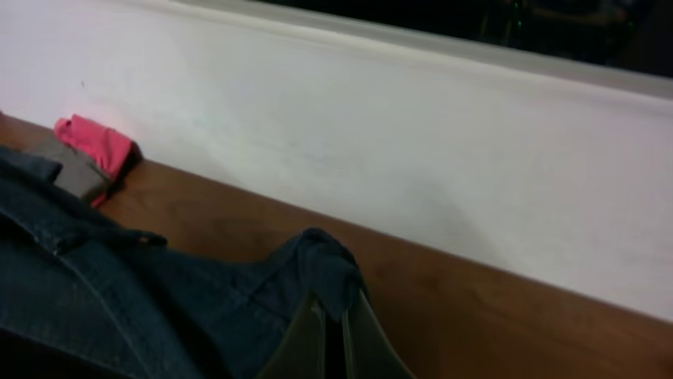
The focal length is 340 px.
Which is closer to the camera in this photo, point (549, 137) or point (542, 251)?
point (549, 137)

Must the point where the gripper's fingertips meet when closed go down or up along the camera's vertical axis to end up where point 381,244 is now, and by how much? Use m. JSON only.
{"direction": "down", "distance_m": 0.078}

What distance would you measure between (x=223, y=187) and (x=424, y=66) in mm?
503

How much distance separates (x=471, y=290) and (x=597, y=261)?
0.693 ft

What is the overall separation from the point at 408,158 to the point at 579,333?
0.416 meters

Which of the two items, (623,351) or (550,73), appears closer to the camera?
(550,73)

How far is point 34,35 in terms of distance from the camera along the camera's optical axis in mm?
673

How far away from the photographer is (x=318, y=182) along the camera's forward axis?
674mm

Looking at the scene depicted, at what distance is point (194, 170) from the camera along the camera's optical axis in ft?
2.556

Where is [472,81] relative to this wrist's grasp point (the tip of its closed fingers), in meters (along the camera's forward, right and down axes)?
(0.361, 0.187, -0.178)

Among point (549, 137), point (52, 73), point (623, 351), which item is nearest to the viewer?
point (549, 137)

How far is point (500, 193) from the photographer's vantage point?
1.814 feet

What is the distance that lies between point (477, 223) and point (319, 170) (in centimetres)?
30.5

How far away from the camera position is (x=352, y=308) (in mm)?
80

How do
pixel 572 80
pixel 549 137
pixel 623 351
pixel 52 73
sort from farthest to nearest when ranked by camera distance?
pixel 52 73, pixel 623 351, pixel 549 137, pixel 572 80

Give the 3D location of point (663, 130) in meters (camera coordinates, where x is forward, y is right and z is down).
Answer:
(0.418, 0.407, -0.072)

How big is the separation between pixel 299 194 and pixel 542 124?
44.7 centimetres

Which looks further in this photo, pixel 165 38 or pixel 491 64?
pixel 165 38

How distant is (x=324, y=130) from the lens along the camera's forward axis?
1.930 feet

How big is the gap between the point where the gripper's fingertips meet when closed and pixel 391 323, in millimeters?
515

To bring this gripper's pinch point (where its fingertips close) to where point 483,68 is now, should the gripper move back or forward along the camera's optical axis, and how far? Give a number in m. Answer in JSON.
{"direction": "forward", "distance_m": 0.345}

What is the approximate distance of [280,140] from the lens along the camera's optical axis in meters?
0.637

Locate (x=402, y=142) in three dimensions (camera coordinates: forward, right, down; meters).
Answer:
(0.553, 0.111, -0.073)

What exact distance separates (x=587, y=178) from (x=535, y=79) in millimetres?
179

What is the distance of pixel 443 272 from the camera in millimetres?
644

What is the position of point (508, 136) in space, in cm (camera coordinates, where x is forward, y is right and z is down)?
(48.8, 25.1, -7.4)

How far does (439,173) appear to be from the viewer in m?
0.567
